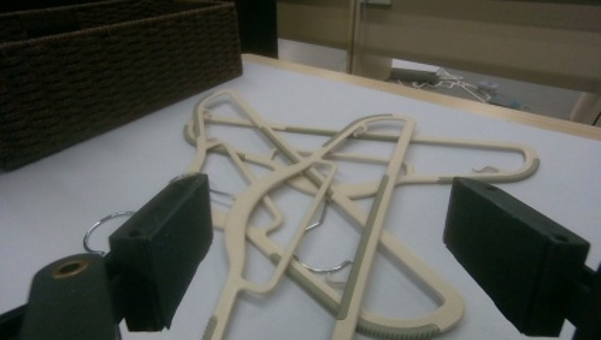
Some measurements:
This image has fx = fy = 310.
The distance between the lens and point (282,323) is 19.5 cm.
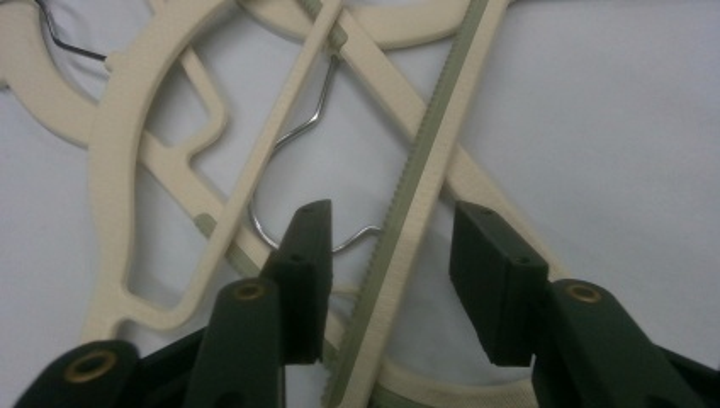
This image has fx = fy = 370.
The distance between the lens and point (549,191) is 12.1 cm.
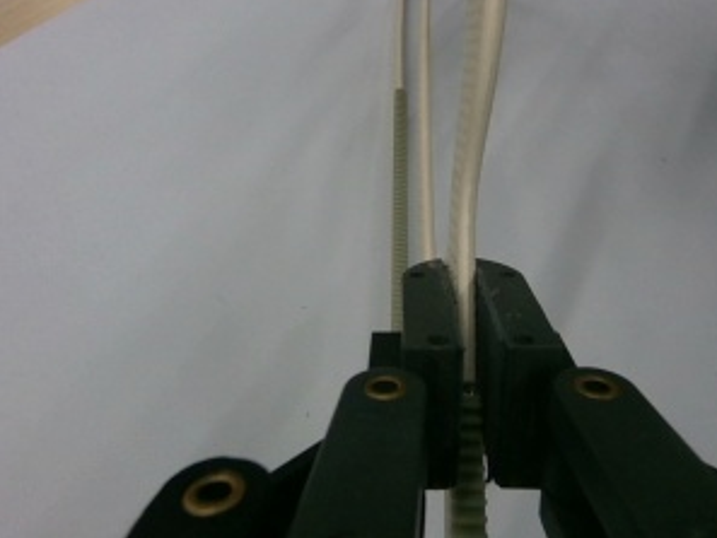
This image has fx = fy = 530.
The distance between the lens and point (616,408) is 6.5 cm.
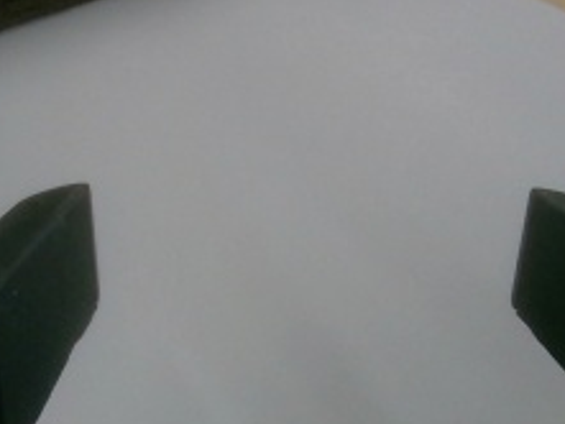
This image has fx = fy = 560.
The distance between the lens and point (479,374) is 22.7 cm.
